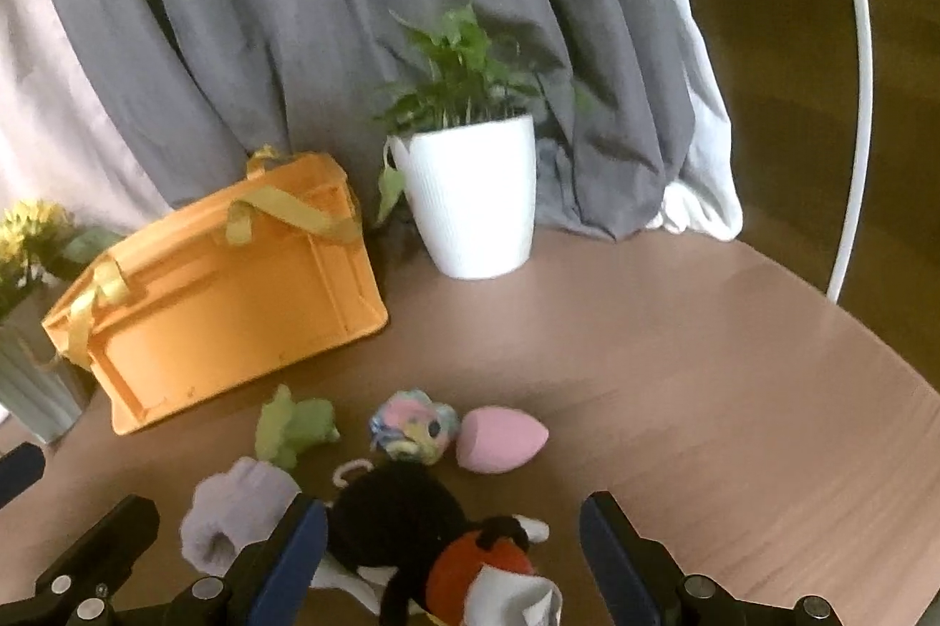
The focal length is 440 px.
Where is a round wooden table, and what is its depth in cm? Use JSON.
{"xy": [732, 403], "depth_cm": 25.6}
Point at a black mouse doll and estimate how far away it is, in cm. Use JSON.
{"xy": [424, 546], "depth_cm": 16.9}
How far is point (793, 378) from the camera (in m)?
0.260
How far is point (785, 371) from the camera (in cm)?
26.6
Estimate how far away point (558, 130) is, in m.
0.460
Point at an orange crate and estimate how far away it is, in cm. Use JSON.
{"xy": [231, 318], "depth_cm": 32.4}
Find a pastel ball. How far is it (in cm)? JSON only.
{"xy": [410, 425], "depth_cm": 23.5}
